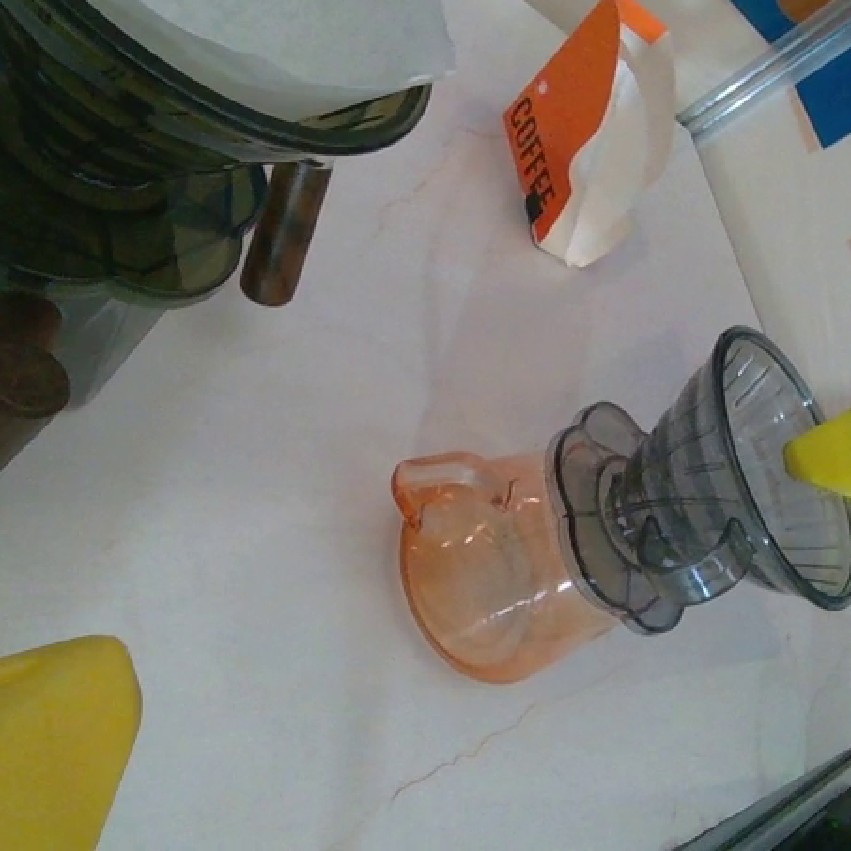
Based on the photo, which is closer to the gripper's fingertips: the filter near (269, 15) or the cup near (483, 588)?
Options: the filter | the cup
the filter
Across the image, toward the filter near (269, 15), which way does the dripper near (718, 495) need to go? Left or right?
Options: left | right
left
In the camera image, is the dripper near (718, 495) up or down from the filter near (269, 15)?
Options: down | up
down
